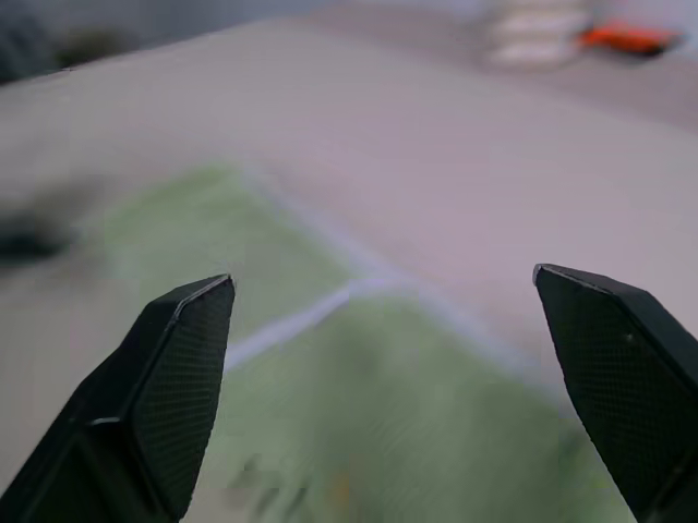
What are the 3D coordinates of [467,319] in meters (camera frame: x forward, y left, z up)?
(0.197, -0.057, -0.027)

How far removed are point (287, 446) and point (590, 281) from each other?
0.121 meters

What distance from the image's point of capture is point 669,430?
2.38 inches

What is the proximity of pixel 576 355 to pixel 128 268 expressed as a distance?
228mm

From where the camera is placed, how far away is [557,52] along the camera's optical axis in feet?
1.476

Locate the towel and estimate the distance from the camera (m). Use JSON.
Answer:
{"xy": [360, 404], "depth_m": 0.167}

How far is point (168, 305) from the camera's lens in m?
0.075

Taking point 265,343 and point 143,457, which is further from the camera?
point 265,343

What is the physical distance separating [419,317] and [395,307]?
13 mm

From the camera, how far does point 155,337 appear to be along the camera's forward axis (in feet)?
0.219

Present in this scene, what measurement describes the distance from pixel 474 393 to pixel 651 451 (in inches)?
4.18

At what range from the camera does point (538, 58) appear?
1.481ft

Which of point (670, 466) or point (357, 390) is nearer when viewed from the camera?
point (670, 466)

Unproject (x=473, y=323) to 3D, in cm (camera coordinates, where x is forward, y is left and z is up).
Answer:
(19.5, -5.9, -2.8)

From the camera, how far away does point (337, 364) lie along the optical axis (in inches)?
7.12

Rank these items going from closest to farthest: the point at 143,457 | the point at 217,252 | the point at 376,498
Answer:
the point at 143,457
the point at 376,498
the point at 217,252

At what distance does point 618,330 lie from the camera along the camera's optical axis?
0.233 feet

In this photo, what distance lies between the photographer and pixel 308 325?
0.198 meters
